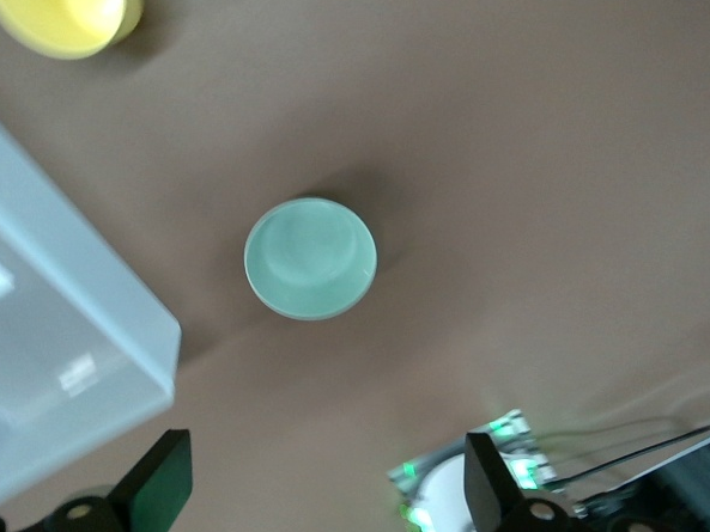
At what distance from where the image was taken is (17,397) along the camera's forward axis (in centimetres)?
49.5

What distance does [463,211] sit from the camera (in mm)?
479

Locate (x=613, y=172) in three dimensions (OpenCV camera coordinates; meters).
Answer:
(0.274, -0.099, 0.485)

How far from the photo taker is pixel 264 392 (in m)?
0.54

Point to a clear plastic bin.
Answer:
(43, 331)

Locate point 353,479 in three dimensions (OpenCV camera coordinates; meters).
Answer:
(-0.001, 0.292, 0.630)

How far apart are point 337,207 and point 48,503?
514mm

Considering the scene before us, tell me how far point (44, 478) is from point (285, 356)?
326 millimetres

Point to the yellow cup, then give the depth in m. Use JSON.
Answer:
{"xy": [58, 12], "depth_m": 0.331}

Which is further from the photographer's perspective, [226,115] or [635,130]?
[635,130]

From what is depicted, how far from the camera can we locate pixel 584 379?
0.61 m

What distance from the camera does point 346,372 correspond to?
1.797 ft

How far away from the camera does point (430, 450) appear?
2.060 feet

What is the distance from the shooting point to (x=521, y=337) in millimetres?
565

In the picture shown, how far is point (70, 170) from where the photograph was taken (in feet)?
1.33

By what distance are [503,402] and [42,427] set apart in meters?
0.53

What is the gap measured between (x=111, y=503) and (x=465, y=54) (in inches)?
16.48

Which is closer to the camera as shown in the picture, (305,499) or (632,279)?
(632,279)

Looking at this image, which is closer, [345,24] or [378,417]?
[345,24]
